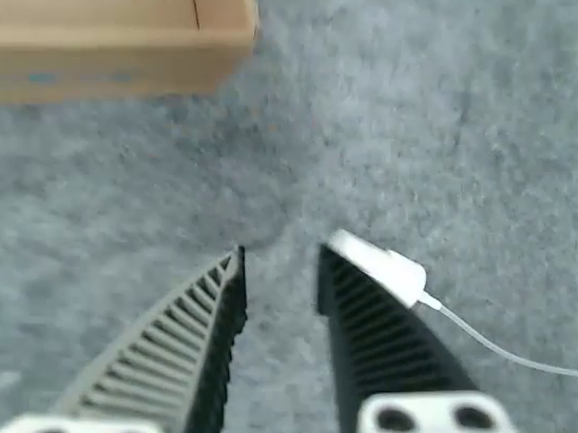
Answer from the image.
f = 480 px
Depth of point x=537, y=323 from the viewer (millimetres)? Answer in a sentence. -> Point x=537, y=323 appears at a camera distance of 223 mm.
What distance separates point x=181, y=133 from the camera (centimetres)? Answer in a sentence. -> Point x=181, y=133 is at a depth of 18 cm.
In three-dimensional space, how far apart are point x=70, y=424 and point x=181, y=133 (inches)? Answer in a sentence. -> The distance of point x=70, y=424 from point x=181, y=133 is about 5 in.
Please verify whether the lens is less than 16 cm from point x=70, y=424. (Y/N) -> Y
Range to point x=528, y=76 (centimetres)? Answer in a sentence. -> Seen from the camera, point x=528, y=76 lies at a depth of 24 cm.
